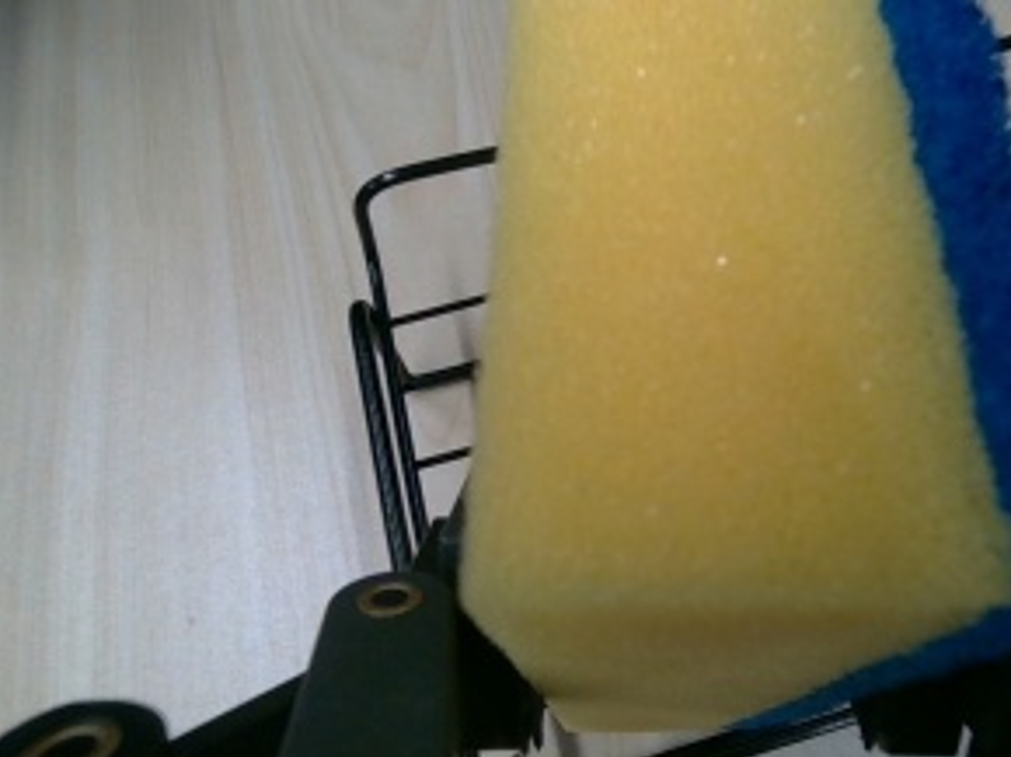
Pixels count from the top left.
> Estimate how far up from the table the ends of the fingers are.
about 7.7 centimeters
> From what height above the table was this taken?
about 18.2 centimeters
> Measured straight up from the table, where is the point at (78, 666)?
about 0.0 centimeters
